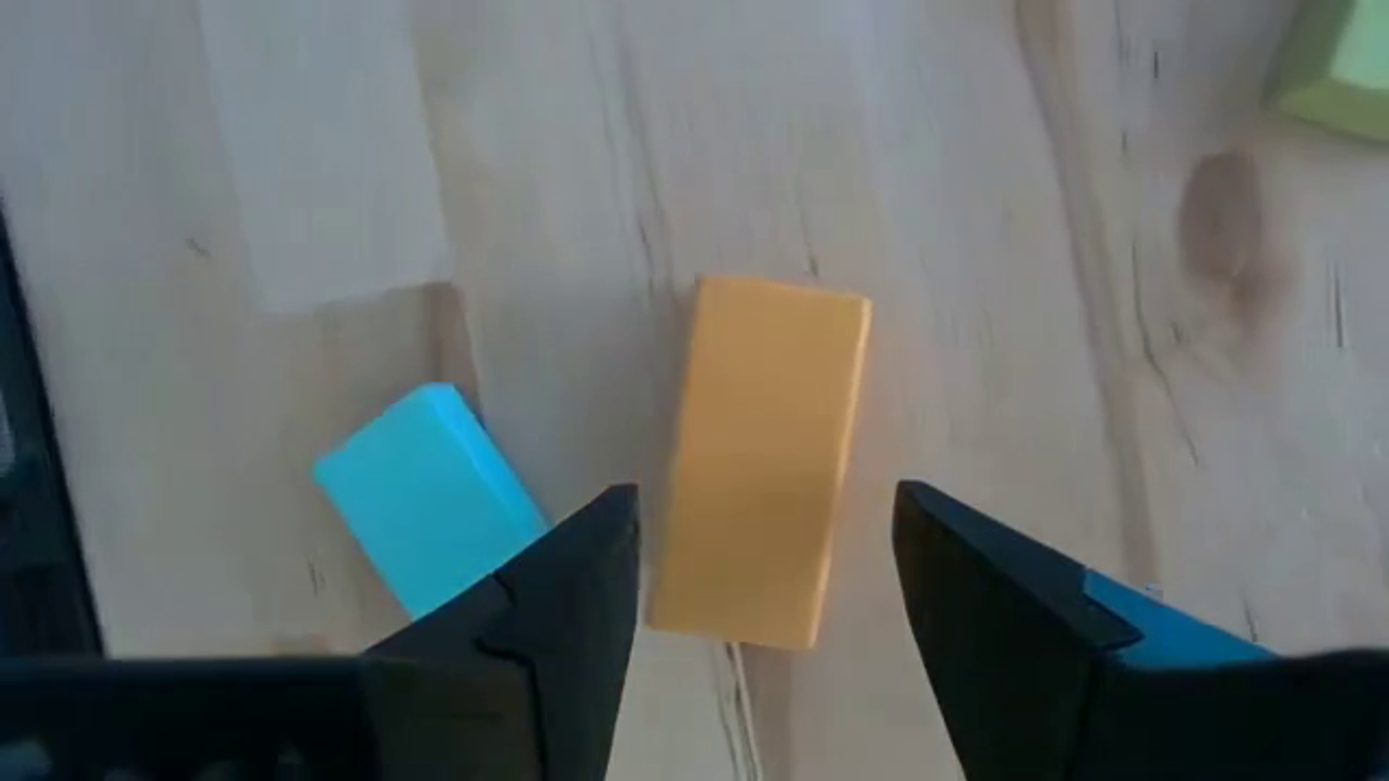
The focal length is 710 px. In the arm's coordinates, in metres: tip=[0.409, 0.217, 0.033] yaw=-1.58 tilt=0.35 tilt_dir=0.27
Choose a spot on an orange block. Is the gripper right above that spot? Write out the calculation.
Orange block: pixel (756, 458)
Going straight down, the gripper lands at: (778, 506)
Error right in the picture ~ -0.004 m
Error up in the picture ~ 0.008 m
Picture right, in the arm's axes = (cos(yaw), sin(yaw)) = (cos(-1.58), sin(-1.58)) = (-0.009, -1.000)
Picture up, in the arm's axes = (-sin(yaw), cos(yaw)) = (1.000, -0.009)
Move = error right * picture right + error up * picture up = -0.004 * (-0.009, -1.000) + 0.008 * (1.000, -0.009) = (0.008, 0.004) m
Goal = tip + move = (0.409, 0.217) + (0.008, 0.004) = (0.417, 0.221) m
Distance to move = sqrt(0.008**2 + 0.004**2) = 0.009 m
Lined up (within 0.02 m)? 0.009 < 0.02, so yes
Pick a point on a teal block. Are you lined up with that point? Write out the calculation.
Teal block: pixel (428, 497)
Going straight down, the gripper lands at: (778, 506)
Error right in the picture ~ -0.067 m
Error up in the picture ~ -0.003 m
Picture right, in the arm's axes = (cos(yaw), sin(yaw)) = (cos(-1.58), sin(-1.58)) = (-0.009, -1.000)
Picture up, in the arm's axes = (-sin(yaw), cos(yaw)) = (1.000, -0.009)
Move = error right * picture right + error up * picture up = -0.067 * (-0.009, -1.000) + (-0.003) * (1.000, -0.009) = (-0.002, 0.067) m
Goal = tip + move = (0.409, 0.217) + (-0.002, 0.067) = (0.407, 0.284) m
Distance to move = sqrt((-0.002)**2 + 0.067**2) = 0.067 m
Lined up (within 0.02 m)? 0.067 >= 0.02, so no
